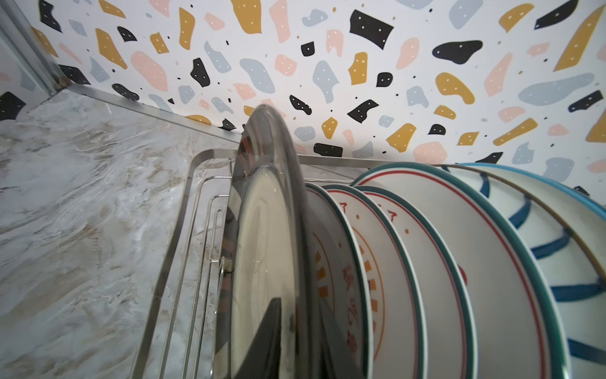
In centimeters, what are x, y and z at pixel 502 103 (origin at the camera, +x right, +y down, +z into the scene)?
(28.2, -10.9, 29.2)

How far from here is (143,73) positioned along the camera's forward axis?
366mm

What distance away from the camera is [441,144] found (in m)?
0.36

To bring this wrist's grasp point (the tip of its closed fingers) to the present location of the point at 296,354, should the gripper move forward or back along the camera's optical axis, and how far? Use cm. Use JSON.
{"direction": "back", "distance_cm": 2.9}

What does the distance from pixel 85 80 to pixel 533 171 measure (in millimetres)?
811

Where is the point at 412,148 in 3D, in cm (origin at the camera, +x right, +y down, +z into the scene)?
(20.0, -6.4, 37.3)

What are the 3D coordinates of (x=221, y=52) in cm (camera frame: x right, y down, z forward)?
(-11.5, -18.9, 31.5)

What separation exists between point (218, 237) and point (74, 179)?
0.21 metres

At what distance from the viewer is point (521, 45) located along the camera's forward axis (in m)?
0.24

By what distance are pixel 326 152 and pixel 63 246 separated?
390 millimetres

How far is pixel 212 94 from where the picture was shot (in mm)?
371

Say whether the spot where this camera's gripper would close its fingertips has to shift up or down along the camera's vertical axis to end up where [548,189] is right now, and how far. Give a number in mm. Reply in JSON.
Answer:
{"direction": "up", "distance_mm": 49}

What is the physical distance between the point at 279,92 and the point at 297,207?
31.0 centimetres

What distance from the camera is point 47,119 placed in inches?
13.22

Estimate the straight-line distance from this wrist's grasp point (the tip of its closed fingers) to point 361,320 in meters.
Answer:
0.03

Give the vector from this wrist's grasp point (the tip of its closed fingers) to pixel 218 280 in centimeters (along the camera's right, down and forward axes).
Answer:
(-9.2, 5.1, 15.4)

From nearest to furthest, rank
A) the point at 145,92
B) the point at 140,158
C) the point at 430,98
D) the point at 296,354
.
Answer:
the point at 296,354, the point at 430,98, the point at 140,158, the point at 145,92

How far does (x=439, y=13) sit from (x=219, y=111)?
0.35 metres

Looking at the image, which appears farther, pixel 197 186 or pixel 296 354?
pixel 197 186

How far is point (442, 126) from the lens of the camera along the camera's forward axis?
1.092 ft

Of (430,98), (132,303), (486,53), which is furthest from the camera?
(430,98)

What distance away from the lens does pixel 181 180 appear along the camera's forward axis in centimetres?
32.1

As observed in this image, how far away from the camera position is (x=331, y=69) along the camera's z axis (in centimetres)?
30.4

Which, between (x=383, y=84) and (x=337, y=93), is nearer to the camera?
(x=383, y=84)

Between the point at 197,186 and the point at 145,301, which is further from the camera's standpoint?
the point at 197,186

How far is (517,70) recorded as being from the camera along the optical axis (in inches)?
10.32

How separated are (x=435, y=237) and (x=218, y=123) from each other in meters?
0.40
